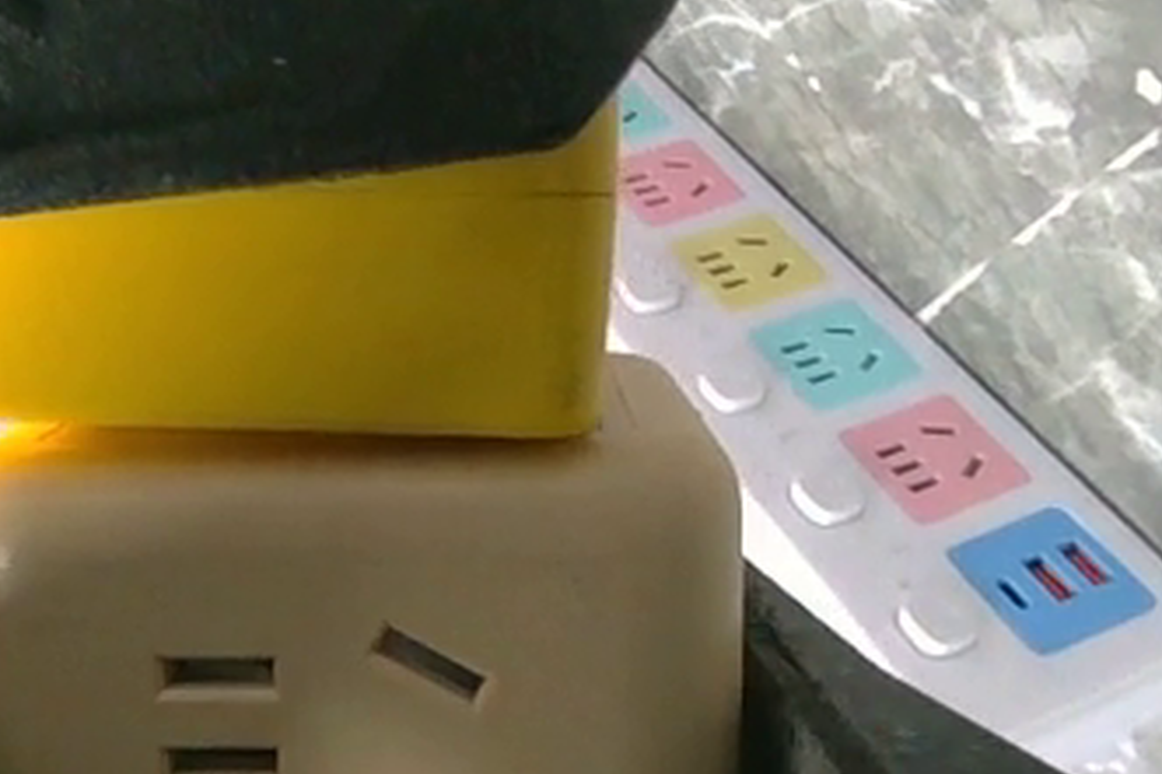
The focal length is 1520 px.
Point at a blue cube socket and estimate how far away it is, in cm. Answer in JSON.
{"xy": [1037, 565], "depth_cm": 33.9}
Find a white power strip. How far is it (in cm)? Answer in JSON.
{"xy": [932, 530], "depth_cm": 34.7}
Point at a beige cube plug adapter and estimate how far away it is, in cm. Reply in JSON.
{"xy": [348, 667], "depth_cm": 10.0}
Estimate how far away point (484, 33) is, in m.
0.086
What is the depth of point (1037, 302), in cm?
35.4
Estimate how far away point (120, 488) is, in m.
0.100
